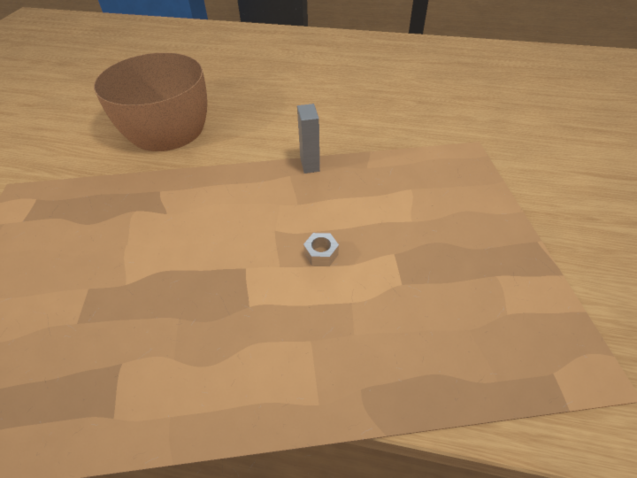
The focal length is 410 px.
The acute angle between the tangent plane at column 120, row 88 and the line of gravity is 7 deg.
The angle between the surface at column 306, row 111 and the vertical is 90 deg.
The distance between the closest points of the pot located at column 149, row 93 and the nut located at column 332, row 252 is 246 millimeters.
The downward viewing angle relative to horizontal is 49 deg.
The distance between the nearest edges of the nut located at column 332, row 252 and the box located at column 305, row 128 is 118 millimeters.
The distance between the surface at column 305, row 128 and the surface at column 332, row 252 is 157 millimeters.
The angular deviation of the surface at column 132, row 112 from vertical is 1 deg.
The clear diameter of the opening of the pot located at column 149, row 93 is 137 millimeters.
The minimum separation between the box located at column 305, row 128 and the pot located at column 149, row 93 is 143 millimeters.
